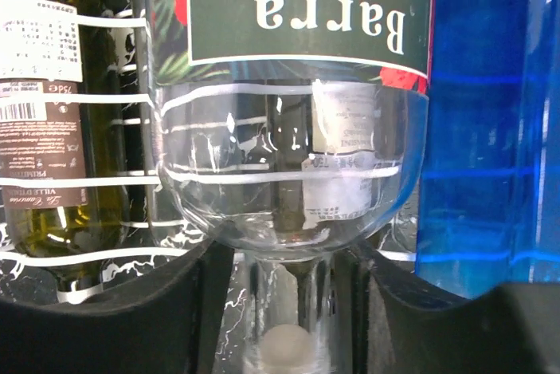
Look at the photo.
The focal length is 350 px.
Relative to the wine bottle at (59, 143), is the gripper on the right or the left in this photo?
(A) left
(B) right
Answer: (B)
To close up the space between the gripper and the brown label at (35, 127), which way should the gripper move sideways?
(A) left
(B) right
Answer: (A)
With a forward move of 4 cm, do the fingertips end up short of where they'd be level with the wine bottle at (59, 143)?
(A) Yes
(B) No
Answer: (A)
